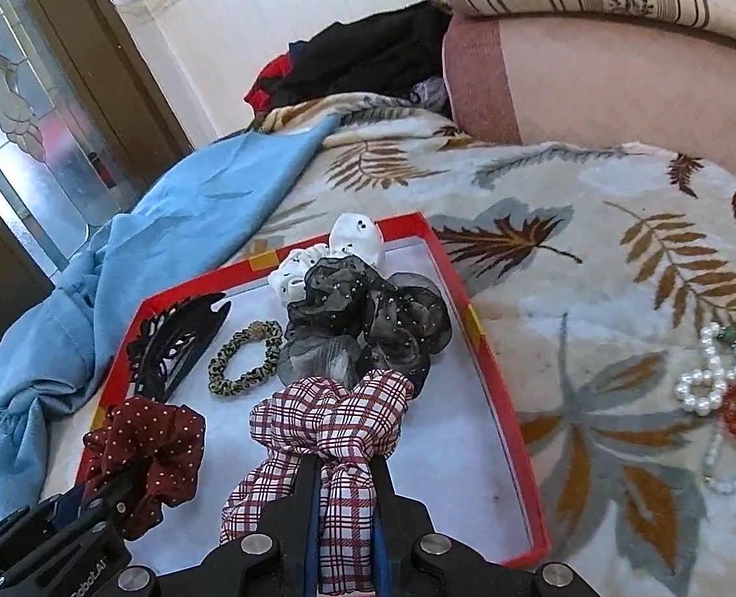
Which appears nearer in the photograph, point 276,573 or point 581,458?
point 276,573

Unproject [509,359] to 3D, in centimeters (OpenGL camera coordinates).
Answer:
(8.2, -3.3, -21.9)

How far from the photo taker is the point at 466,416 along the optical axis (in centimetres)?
19.5

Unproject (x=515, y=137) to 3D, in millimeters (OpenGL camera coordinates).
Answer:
(205, 229, -498)

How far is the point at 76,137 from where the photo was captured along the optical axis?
792 millimetres

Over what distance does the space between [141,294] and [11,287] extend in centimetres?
67.9

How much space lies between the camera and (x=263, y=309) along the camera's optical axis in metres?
0.303

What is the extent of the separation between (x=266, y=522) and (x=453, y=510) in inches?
4.50

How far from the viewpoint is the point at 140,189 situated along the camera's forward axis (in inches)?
39.06

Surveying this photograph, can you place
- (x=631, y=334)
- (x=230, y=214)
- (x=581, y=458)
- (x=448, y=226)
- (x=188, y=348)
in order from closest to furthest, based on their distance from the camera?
(x=581, y=458) → (x=631, y=334) → (x=188, y=348) → (x=448, y=226) → (x=230, y=214)

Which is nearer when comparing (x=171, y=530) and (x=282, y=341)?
(x=171, y=530)

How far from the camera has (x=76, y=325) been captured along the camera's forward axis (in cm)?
33.5

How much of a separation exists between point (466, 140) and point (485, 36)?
0.545ft

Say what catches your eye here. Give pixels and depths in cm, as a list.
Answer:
- bed (636, 253): 25.6 cm
- plaid scrunchie (330, 428): 10.7 cm

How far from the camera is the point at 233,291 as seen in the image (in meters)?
0.332

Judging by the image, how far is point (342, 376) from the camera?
19.4 cm

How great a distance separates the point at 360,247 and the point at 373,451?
0.182 meters

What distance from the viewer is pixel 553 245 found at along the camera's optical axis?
0.929 ft
